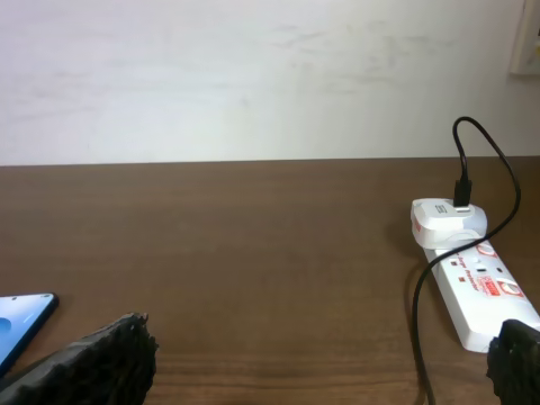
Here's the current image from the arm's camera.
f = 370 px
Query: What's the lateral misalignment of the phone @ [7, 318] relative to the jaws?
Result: Left by 272 millimetres
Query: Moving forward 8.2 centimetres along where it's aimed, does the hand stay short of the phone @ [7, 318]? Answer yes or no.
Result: Yes
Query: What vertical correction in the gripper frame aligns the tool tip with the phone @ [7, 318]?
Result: Down by 148 millimetres
